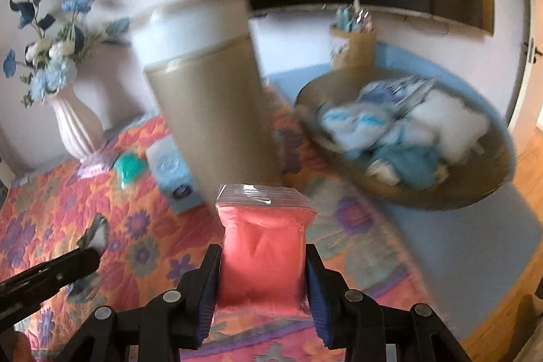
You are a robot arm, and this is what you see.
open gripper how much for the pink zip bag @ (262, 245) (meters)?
0.039m
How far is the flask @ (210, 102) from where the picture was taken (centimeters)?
11.8cm
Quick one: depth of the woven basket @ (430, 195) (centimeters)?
16.5cm
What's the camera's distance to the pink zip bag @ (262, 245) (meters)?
0.107m
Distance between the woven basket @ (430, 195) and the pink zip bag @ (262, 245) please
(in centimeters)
15.7cm
